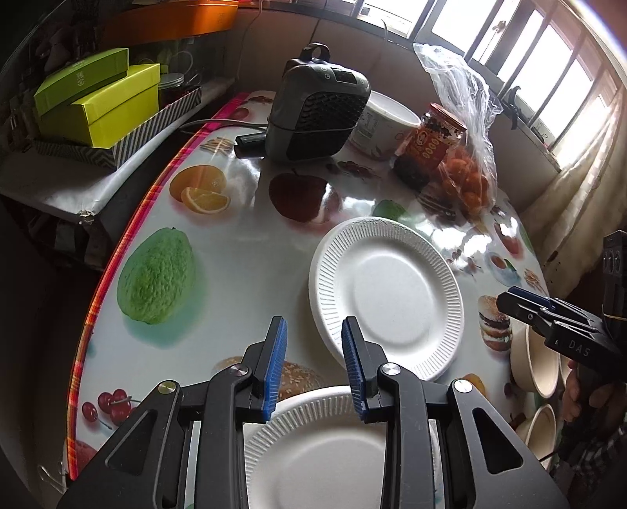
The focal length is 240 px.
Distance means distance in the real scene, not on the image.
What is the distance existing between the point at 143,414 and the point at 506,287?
0.456 m

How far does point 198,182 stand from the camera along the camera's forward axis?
0.236 metres

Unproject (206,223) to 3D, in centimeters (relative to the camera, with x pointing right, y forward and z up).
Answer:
(-10.1, 21.4, 3.8)

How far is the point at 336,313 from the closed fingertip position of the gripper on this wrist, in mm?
64

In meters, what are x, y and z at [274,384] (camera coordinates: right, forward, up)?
(-0.014, 0.081, -0.045)

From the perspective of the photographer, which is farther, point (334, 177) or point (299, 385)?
point (334, 177)

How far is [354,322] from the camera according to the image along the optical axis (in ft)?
0.364

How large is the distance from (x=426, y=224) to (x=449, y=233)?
0.046 meters

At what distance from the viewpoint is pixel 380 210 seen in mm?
292

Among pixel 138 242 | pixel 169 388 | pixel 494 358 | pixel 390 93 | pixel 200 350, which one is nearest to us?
pixel 169 388

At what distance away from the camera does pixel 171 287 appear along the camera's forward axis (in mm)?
175

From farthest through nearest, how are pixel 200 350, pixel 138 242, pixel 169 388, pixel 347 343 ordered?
1. pixel 138 242
2. pixel 200 350
3. pixel 347 343
4. pixel 169 388

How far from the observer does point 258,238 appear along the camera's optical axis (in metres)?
0.222

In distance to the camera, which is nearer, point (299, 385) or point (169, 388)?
point (169, 388)

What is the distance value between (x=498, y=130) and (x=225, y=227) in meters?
0.699

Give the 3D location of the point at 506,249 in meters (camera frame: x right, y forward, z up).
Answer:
(0.390, 0.365, 0.028)

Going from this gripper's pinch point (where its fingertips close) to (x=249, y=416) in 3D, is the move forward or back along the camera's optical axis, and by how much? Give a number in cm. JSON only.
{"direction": "back", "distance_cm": 6.4}

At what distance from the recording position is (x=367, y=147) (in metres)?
0.348

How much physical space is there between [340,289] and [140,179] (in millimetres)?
333

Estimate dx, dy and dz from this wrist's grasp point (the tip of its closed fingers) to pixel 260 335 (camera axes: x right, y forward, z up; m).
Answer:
(-0.039, 0.048, -0.021)

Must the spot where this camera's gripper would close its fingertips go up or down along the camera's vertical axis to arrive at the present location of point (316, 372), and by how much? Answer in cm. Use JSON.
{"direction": "down", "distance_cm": 5.1}

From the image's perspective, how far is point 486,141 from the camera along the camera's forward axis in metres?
0.337

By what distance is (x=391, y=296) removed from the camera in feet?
0.728

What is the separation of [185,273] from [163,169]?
15.0 cm

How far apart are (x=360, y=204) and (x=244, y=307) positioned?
0.612 ft

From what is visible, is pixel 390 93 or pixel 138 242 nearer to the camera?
pixel 138 242

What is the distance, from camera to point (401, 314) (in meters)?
0.216
